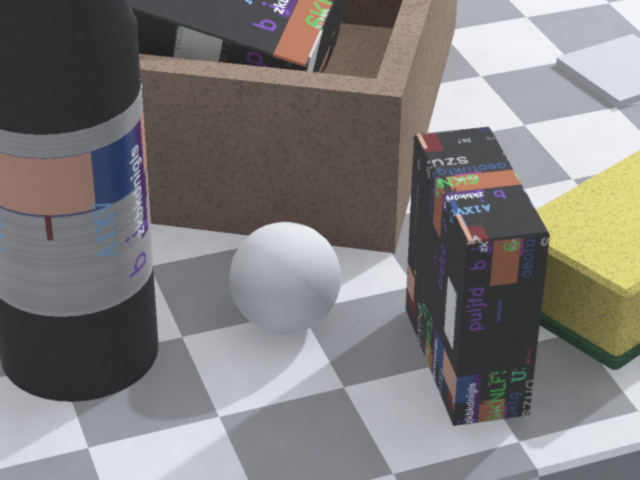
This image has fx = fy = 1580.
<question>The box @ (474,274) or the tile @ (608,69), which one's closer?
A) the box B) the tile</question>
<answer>A</answer>
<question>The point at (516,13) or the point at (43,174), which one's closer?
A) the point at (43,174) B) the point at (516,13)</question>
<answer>A</answer>
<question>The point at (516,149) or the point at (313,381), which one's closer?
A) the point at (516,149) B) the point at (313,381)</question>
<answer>B</answer>
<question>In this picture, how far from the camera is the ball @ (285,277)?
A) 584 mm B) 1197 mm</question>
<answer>A</answer>
